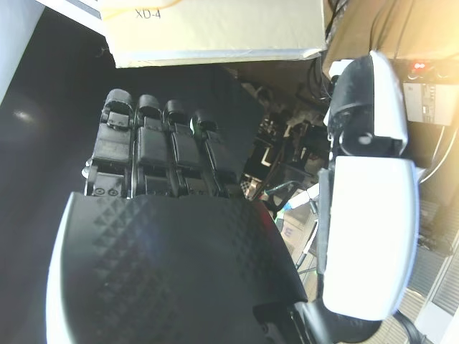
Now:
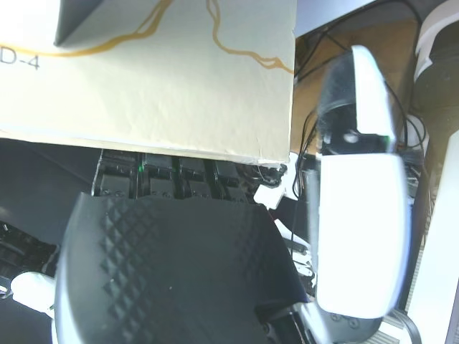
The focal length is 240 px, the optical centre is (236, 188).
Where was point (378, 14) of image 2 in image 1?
out of view
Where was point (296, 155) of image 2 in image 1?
hidden
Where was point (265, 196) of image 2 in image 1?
hidden
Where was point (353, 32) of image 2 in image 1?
out of view
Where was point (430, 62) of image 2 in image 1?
out of view
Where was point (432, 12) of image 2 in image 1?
out of view
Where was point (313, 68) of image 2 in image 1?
out of view
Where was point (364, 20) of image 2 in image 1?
out of view
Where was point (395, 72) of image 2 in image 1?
out of view
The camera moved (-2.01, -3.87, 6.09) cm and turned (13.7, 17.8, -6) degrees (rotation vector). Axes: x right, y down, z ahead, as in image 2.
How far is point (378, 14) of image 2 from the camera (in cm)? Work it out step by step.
Same point in image 1: out of view, so can't triangulate
Depth: about 66.5 cm
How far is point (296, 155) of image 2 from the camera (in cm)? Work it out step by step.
Same point in image 1: hidden, so can't triangulate
Depth: about 65.2 cm
